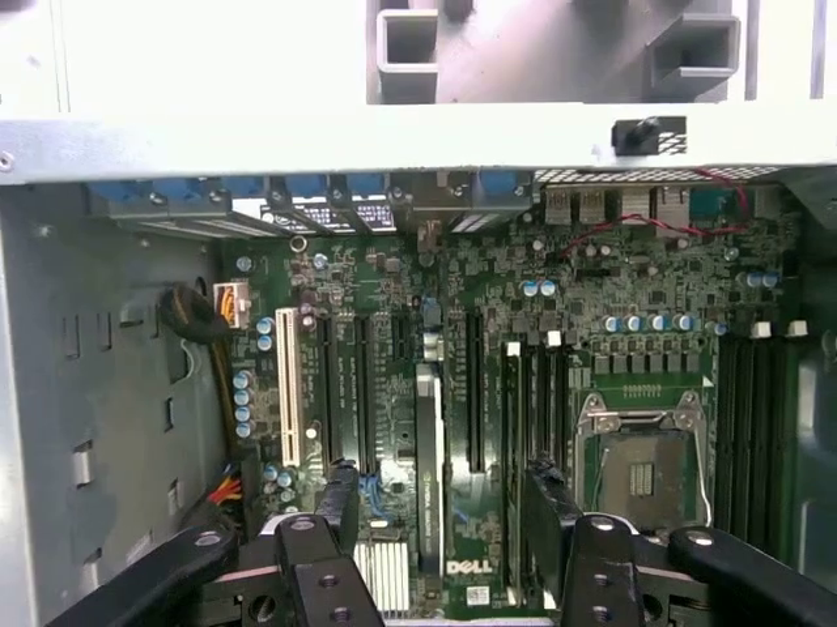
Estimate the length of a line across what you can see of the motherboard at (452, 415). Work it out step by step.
Real span ≈ 31.0 cm
Edge pixels: (245, 448), (786, 362)
Apparent span = √((786 − 245)² + (448 − 362)²) = 548 px
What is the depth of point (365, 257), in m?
0.28
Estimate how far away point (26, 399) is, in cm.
14.7
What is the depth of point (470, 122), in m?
0.13
